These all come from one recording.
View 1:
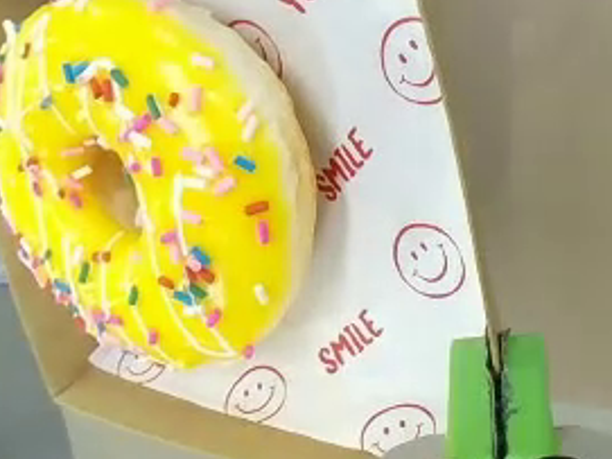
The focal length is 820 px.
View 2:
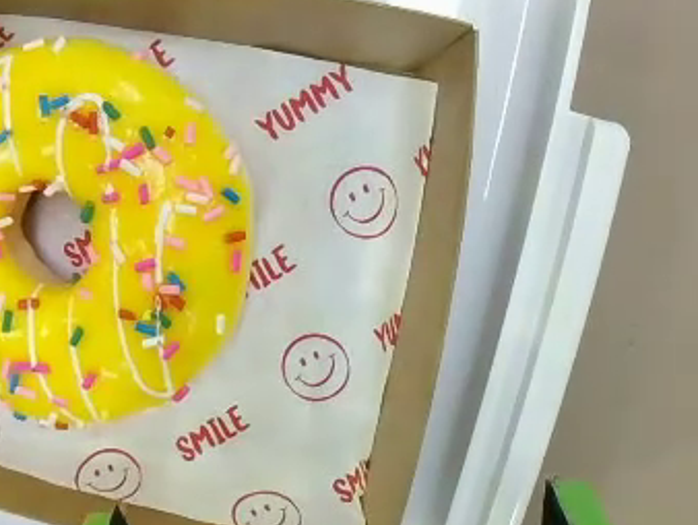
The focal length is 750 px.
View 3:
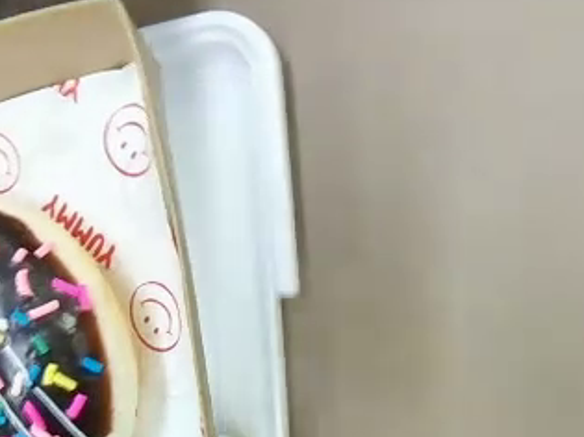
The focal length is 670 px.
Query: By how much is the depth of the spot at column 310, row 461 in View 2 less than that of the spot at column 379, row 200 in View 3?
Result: 0.219m
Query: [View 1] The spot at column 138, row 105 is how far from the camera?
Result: around 0.164m
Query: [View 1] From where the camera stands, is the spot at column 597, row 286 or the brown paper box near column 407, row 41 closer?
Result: the brown paper box near column 407, row 41
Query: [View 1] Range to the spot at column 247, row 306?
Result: around 0.174m
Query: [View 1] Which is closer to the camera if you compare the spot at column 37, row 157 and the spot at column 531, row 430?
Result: the spot at column 531, row 430
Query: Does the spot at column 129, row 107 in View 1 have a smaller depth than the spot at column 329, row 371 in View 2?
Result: yes
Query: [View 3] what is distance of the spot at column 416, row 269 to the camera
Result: around 0.407m
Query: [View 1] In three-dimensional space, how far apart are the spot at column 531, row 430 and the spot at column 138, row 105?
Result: around 0.099m
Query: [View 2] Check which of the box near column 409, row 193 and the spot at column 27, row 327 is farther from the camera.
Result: the box near column 409, row 193
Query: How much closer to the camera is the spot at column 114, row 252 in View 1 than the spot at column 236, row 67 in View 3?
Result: 0.241m
